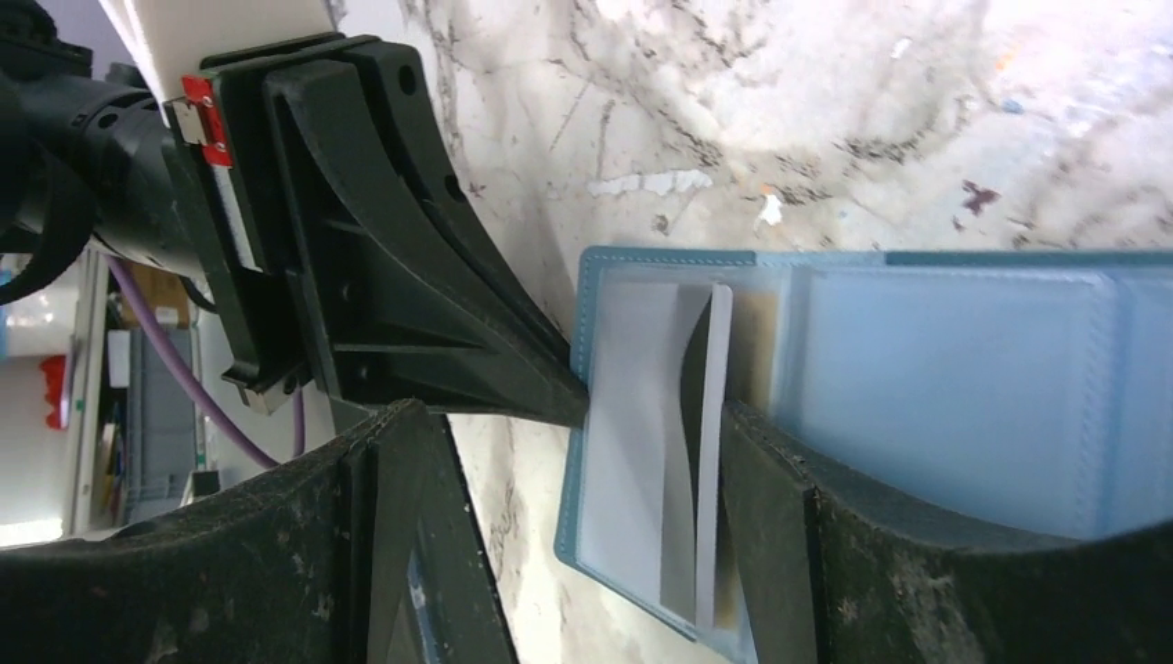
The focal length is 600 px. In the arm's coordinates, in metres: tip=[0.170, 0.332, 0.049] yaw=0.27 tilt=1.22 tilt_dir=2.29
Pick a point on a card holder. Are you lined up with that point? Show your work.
Card holder: pixel (955, 388)
Going straight down, the gripper lands at: (643, 411)
Error right in the image ≈ 0.076 m
Error up in the image ≈ 0.004 m
Image right, in the arm's axes = (cos(yaw), sin(yaw)) = (cos(0.27), sin(0.27)) = (0.964, 0.267)
Image up, in the arm's axes = (-sin(yaw), cos(yaw)) = (-0.267, 0.964)
Move = error right × image right + error up × image up = 0.076 × (0.964, 0.267) + 0.004 × (-0.267, 0.964) = (0.072, 0.024) m
Goal = tip + move = (0.170, 0.332) + (0.072, 0.024) = (0.242, 0.356) m
Length of the move = √(0.072² + 0.024²) = 0.076 m
Lined up (within 0.02 m)? 0.076 ≥ 0.02, so no
